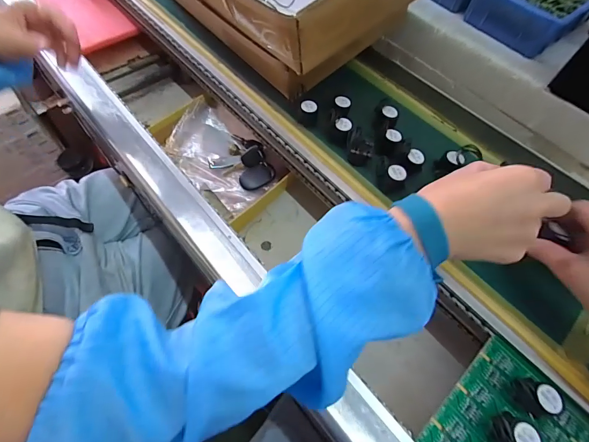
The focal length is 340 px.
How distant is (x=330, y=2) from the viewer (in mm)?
326

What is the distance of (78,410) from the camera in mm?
177

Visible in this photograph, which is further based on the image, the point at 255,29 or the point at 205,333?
the point at 255,29

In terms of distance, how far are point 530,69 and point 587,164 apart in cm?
15.3

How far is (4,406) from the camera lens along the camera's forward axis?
0.180 metres

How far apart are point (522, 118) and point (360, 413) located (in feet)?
1.532

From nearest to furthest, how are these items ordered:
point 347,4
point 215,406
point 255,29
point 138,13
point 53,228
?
point 215,406, point 347,4, point 255,29, point 53,228, point 138,13

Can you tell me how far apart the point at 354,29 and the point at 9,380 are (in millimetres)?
437

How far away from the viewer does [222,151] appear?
1.794 feet

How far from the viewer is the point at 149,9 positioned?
55.6 cm

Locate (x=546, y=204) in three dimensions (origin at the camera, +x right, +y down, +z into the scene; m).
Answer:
(0.169, -0.012, 0.234)

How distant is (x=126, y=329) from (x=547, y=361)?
37.0 centimetres

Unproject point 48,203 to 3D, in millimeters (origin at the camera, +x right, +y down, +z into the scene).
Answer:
(-396, -29, 517)

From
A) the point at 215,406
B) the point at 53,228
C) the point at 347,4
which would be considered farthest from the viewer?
the point at 53,228

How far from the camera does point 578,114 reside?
1.460ft

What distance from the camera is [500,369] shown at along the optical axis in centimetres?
33.7

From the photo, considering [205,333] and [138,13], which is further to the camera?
[138,13]

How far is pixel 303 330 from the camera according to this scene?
213mm

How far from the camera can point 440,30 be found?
50.7 cm

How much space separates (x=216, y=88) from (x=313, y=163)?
20.7 cm

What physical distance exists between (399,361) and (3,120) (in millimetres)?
945

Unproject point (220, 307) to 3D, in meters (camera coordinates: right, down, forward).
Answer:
(-0.046, 0.053, 0.209)
